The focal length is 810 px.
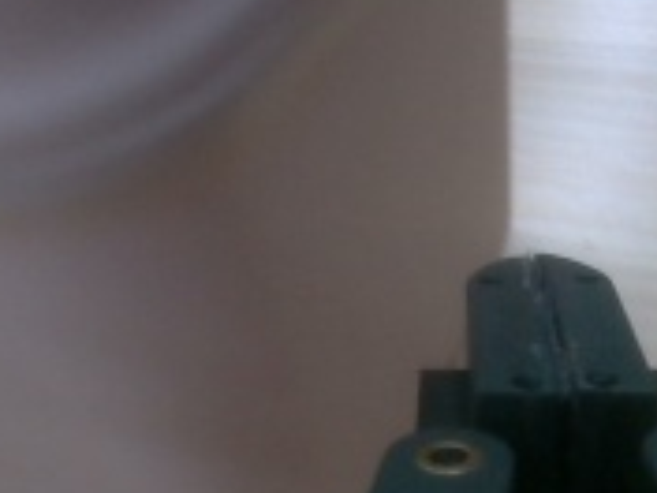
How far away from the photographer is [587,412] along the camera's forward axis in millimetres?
74

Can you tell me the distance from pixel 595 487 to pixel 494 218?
145 mm

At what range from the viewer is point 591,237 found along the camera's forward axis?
0.253 meters

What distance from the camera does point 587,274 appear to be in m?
0.104

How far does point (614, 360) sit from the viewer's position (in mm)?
79

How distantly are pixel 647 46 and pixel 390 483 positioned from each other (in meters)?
0.318

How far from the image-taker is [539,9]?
0.375m

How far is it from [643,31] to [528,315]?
297 millimetres

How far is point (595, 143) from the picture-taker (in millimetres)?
289

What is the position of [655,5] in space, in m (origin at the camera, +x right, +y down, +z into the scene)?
(0.152, -0.112, 0.361)

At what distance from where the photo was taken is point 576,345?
83mm

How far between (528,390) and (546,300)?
0.075ft

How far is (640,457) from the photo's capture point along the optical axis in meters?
0.067

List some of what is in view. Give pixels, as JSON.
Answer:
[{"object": "pink wall", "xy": [76, 196]}]

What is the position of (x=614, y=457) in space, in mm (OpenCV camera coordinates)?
(27, 20, 74)
